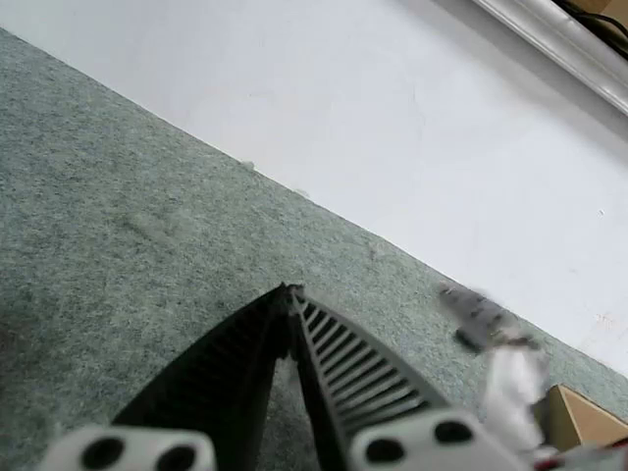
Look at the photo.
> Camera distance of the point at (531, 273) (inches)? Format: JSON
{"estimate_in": 20.6}
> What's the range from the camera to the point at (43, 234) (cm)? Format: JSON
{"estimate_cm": 26.1}
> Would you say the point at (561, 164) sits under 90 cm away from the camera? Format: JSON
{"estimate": true}
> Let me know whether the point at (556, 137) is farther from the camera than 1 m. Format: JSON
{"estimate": false}
